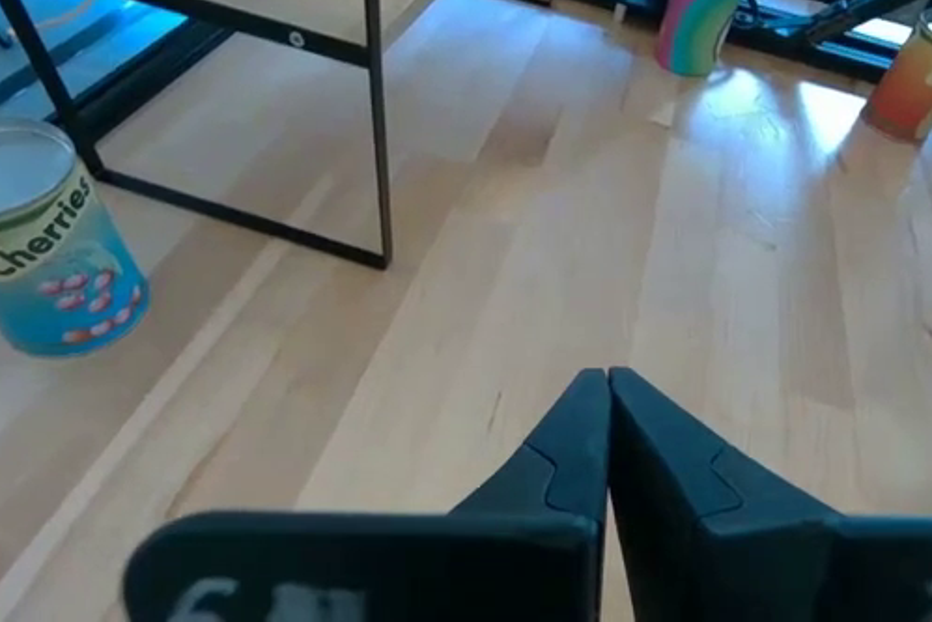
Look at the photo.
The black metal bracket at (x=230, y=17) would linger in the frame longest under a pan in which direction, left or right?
Left.
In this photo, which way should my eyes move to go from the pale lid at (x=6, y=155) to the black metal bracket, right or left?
Right.
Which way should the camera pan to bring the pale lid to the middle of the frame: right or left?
Left.
